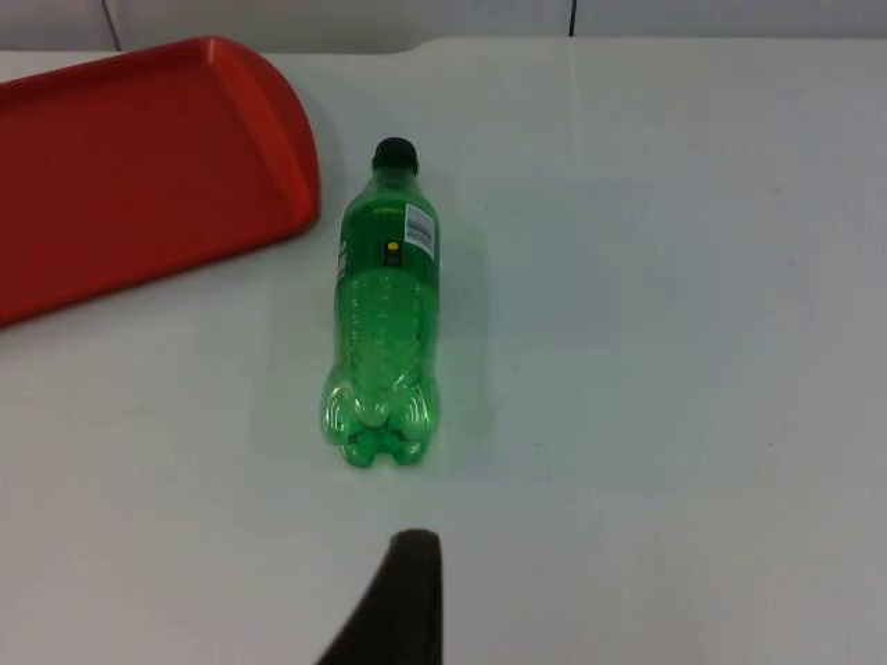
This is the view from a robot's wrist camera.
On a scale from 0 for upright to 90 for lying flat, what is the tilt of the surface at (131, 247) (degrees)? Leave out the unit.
89

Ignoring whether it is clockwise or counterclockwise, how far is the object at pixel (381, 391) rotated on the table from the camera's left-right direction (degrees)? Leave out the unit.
90

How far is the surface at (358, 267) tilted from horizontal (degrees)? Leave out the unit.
27

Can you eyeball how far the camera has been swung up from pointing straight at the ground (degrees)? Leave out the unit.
41

